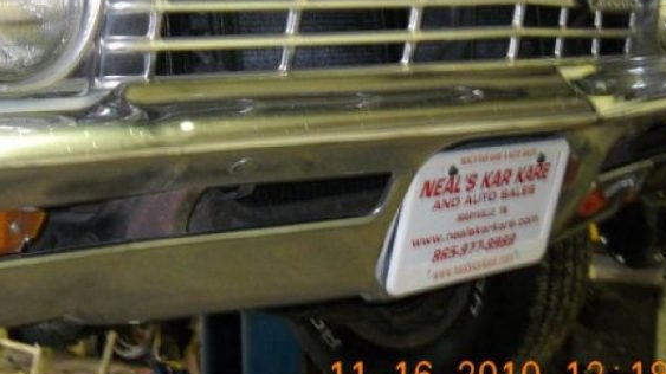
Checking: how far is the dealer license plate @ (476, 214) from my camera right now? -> 5.7 feet.
